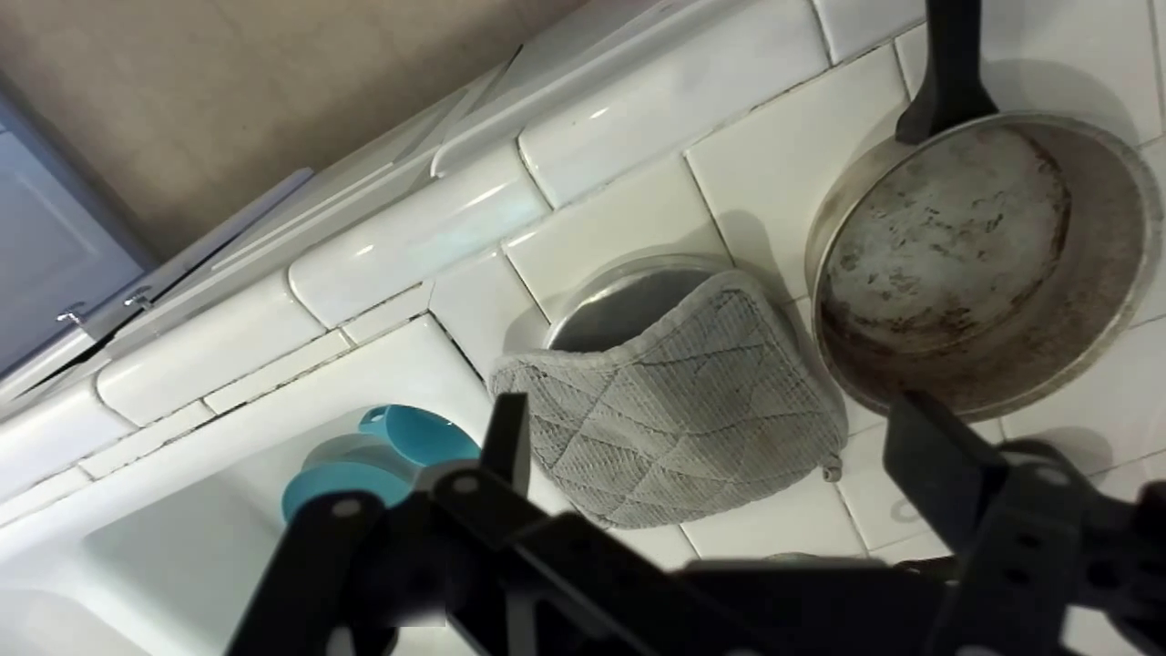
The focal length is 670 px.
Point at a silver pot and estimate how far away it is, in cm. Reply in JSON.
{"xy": [983, 264], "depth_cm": 36.9}
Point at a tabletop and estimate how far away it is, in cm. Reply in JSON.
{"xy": [611, 223], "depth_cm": 36.1}
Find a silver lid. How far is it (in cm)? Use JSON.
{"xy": [628, 302], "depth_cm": 35.4}
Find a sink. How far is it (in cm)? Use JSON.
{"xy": [196, 538], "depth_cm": 60.4}
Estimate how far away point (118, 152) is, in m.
1.263
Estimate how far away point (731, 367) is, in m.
0.348
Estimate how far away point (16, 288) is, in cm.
102.4
